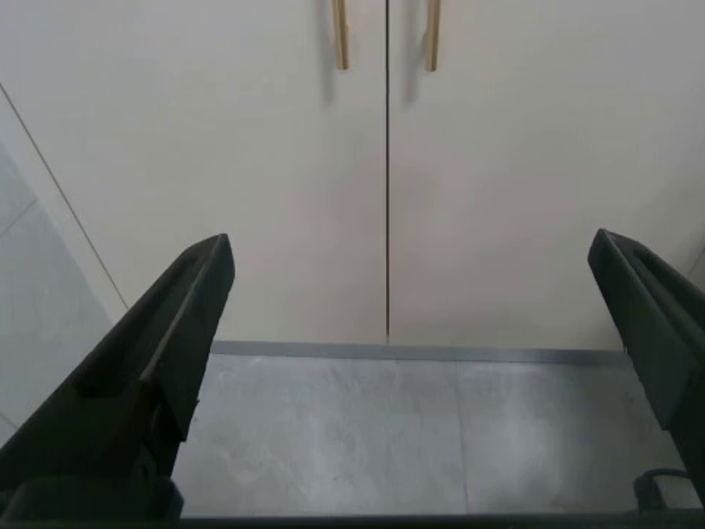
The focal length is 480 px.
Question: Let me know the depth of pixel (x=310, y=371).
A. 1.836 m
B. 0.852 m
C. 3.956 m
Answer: B

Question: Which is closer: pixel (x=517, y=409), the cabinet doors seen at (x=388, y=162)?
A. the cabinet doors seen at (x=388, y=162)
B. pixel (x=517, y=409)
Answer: A

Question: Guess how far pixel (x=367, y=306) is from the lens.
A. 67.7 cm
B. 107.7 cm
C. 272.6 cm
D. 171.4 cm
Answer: A

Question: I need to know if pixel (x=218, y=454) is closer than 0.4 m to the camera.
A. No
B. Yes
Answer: A

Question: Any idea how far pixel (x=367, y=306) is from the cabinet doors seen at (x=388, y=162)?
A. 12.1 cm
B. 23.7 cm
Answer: B

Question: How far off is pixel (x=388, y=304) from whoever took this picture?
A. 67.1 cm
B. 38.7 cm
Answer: A

